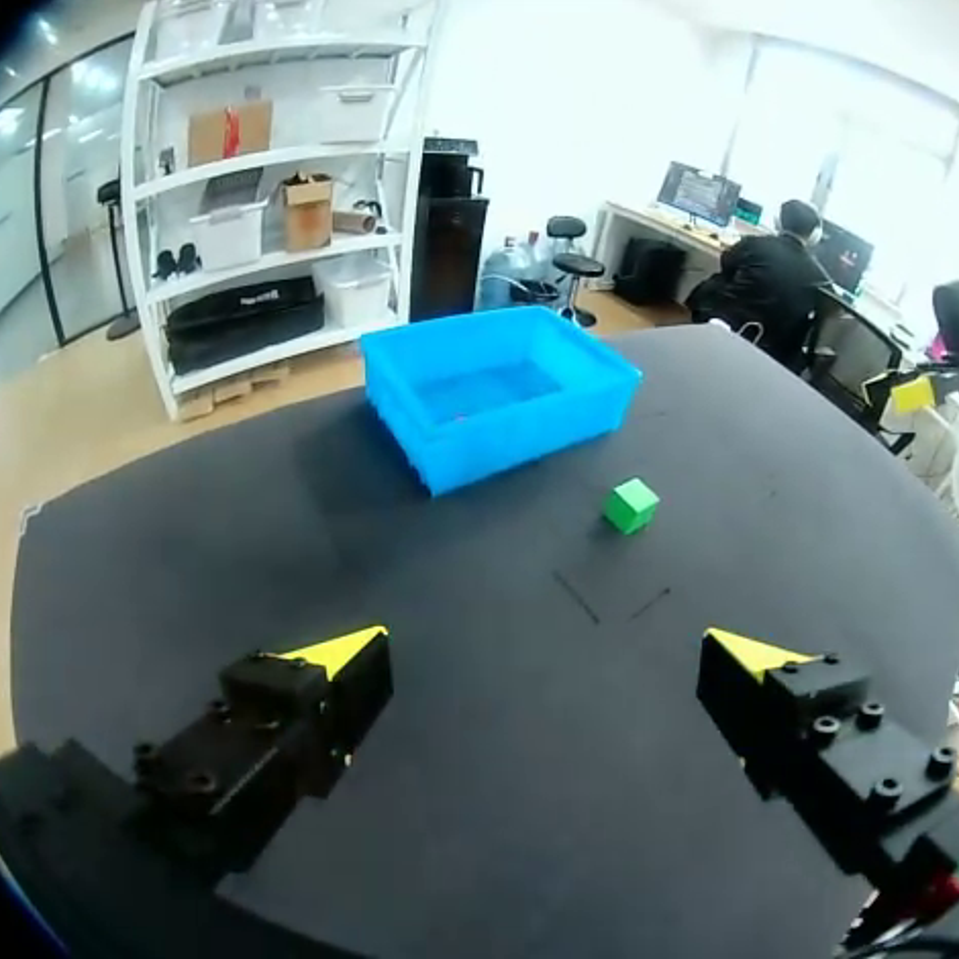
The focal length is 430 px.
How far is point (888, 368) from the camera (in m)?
1.093
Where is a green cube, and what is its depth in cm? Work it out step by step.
Pixel: (631, 505)
Endpoints: (612, 524), (648, 488)
Size in pixels = √((648 - 612)² + (524 - 488)²) = 51 px
Actual size ≈ 4.2 cm
Depth = focal length × actual size / size in pixels = 430 × 4.2 / 51 = 35.4 cm
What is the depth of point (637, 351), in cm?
60.9
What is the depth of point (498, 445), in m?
0.345
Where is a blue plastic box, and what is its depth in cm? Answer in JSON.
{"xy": [480, 392], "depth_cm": 44.8}
